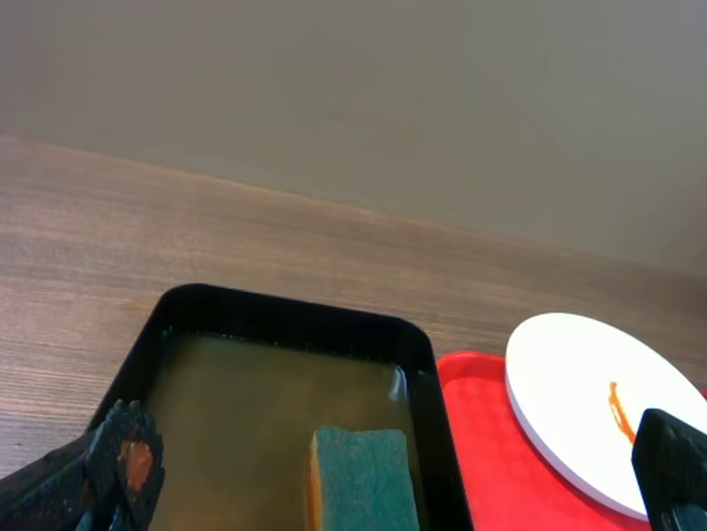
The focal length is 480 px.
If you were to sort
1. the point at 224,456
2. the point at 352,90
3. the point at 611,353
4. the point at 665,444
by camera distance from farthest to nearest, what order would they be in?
1. the point at 352,90
2. the point at 611,353
3. the point at 224,456
4. the point at 665,444

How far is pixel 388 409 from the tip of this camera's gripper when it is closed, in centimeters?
24.6

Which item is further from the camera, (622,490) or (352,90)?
(352,90)

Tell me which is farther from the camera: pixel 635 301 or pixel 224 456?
pixel 635 301

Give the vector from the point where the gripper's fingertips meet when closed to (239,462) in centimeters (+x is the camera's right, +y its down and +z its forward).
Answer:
(-7.1, 7.7, 18.0)

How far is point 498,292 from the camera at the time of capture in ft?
1.695

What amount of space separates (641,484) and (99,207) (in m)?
0.501

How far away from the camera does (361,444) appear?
266 mm

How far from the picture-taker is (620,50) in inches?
21.19

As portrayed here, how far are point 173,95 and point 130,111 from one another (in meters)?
0.053

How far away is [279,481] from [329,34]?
448mm

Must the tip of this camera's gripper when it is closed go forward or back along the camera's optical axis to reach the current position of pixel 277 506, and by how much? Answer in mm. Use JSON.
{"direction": "forward", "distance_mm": 161}

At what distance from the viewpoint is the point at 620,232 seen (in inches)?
26.43

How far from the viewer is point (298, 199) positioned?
602mm

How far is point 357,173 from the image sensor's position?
1.993ft

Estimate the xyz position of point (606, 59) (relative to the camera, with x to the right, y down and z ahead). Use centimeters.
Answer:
(30.2, -24.6, 54.3)

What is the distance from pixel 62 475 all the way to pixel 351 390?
0.902 ft

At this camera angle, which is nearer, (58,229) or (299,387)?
(299,387)

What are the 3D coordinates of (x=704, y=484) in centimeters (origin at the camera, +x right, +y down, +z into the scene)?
(5.4, 3.4, 6.8)

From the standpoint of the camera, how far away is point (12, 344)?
0.314 meters

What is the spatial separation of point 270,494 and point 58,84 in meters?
0.501

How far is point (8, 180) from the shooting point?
18.95 inches

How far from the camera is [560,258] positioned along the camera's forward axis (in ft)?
2.101

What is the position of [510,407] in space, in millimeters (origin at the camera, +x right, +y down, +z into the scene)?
(121, 110, 359)

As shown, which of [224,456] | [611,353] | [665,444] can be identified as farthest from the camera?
[611,353]

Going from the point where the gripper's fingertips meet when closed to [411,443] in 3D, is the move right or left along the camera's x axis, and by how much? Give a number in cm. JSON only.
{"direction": "right", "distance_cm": 3.1}

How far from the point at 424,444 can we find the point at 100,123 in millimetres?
503
